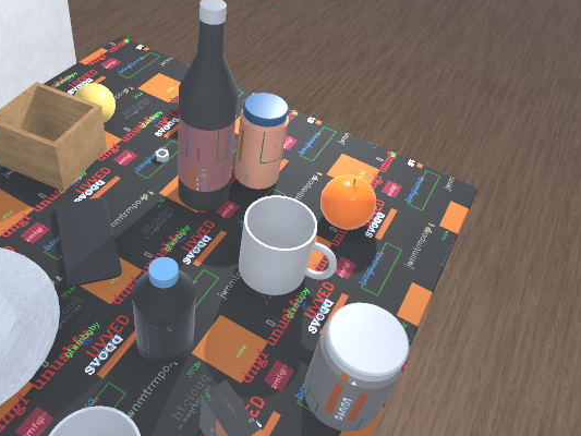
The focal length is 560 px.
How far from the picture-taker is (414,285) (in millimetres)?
782

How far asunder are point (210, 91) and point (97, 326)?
314mm

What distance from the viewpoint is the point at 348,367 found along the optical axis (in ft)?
1.773

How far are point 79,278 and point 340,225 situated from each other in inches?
14.11

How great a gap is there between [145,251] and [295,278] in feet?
0.677

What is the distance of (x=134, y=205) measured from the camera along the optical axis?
2.634ft

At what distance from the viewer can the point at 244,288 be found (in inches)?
28.94

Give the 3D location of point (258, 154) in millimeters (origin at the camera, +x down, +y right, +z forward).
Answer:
(-91, -45, 803)

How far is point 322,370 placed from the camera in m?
0.575

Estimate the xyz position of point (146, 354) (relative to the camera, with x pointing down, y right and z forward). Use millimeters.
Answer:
(156, -164, 639)

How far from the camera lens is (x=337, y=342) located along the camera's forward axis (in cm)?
55.4

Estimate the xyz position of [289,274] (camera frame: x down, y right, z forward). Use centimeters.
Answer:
(7.0, -0.2, 70.7)

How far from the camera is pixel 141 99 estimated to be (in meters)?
0.971

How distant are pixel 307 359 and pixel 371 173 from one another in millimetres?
360

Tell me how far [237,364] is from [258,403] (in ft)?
0.173

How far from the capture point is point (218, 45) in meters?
0.647

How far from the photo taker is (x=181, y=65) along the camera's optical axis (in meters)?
1.058

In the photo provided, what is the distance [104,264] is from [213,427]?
0.270 meters
